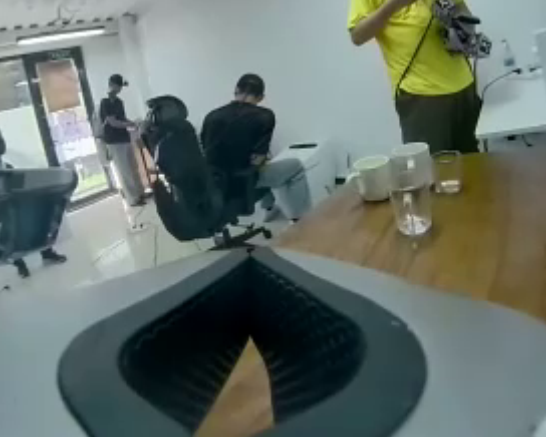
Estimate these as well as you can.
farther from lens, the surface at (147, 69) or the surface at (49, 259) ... The surface at (147, 69)
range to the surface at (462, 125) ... 1.14 m
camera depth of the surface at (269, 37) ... 2.37 m
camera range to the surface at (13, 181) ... 0.27 m
